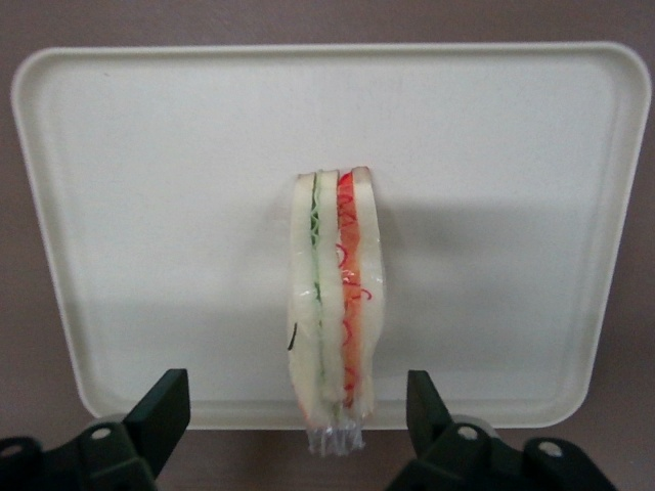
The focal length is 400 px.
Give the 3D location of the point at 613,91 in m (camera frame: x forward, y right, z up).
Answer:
(0.238, 0.171, 0.096)

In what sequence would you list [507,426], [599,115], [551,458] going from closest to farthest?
[551,458] < [599,115] < [507,426]

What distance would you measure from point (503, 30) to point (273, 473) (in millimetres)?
358

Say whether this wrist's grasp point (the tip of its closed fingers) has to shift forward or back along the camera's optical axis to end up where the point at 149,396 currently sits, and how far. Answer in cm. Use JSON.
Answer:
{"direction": "back", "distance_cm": 3.7}

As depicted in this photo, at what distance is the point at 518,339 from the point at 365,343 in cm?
14.9

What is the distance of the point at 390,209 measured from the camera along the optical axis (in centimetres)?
26.0

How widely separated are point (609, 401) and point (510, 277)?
13.5cm

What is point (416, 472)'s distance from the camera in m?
0.085

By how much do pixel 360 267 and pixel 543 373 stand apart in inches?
7.22

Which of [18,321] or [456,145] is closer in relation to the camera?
[456,145]

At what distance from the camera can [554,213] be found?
0.260 m

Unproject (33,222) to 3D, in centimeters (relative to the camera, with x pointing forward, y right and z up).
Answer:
(26.5, -20.0, 1.9)

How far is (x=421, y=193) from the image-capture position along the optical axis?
25.7 cm

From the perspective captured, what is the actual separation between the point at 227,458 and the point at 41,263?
0.204m

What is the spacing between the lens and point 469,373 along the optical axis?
295 millimetres

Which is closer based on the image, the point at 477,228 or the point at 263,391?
the point at 477,228

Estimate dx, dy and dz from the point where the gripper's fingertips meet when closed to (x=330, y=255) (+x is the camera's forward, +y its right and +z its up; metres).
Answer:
(0.056, 0.012, 0.050)

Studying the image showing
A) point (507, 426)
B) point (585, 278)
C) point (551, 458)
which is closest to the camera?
point (551, 458)

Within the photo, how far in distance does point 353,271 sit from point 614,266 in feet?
0.626

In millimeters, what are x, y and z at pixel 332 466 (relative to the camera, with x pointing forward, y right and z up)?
(323, 1, -177)

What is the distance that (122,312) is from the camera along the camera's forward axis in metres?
0.282

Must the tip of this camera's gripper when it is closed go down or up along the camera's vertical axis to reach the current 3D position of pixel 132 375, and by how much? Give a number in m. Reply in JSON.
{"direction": "down", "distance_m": 0.042}

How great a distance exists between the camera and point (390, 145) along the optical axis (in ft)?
0.815

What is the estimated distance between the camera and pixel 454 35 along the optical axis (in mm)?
231

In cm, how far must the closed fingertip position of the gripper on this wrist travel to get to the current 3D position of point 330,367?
3.4

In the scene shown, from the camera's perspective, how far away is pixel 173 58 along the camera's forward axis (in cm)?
23.4

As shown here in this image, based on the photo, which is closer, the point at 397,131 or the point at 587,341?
the point at 397,131
